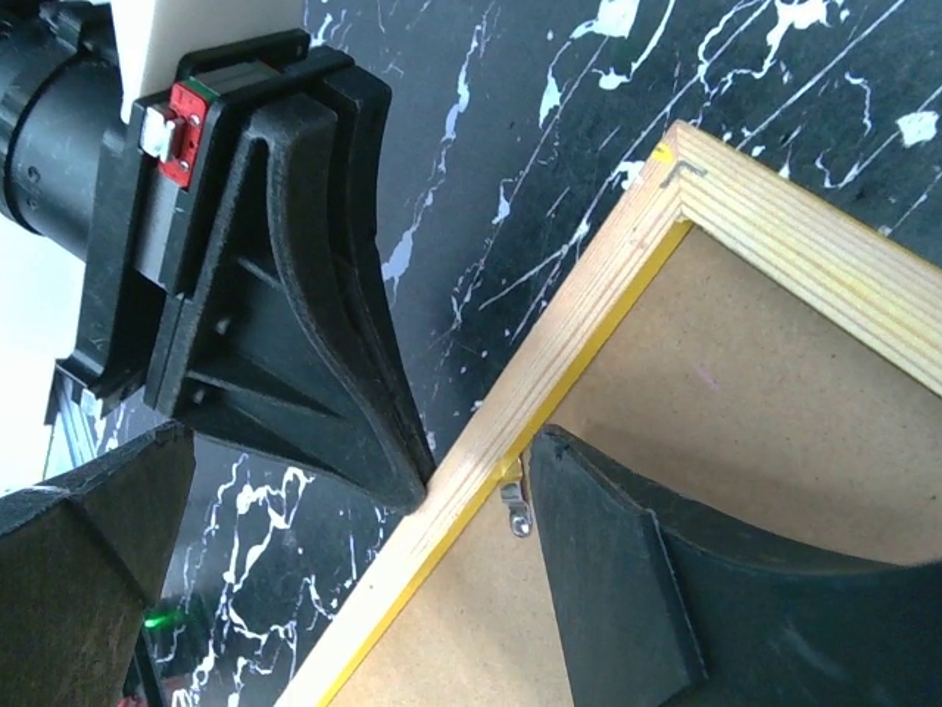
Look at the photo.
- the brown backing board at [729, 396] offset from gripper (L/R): Right 0.080 metres
